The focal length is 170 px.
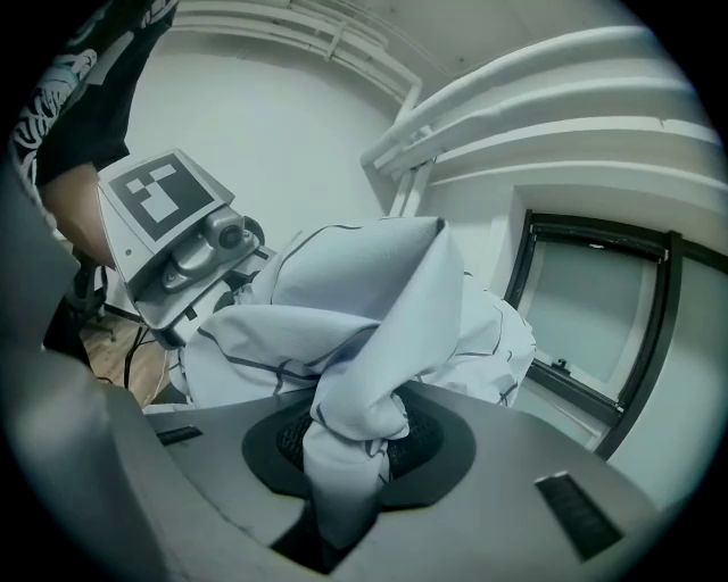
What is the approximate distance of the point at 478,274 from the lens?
79.6 cm

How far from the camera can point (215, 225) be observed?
8.3cm

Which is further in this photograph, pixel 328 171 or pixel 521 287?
pixel 328 171

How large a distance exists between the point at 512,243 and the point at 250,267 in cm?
112.2

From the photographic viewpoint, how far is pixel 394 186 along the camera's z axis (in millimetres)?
1492

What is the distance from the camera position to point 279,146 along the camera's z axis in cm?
101.2

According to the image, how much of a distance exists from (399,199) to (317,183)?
0.663 meters

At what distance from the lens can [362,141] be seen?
1.259 m

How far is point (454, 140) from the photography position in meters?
0.717

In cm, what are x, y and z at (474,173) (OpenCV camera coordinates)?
(73.2, -77.2, 89.1)

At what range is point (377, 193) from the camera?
1.446 m

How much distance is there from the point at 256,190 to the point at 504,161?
1663 millimetres

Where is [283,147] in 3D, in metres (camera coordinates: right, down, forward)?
(-0.620, -1.104, 1.029)

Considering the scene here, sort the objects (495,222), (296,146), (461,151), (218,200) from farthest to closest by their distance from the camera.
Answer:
(296,146) → (461,151) → (495,222) → (218,200)

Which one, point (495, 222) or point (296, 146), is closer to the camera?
point (495, 222)

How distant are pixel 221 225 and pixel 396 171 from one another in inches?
61.96

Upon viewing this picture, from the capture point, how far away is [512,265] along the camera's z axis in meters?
0.802

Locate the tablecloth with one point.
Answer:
[365,387]
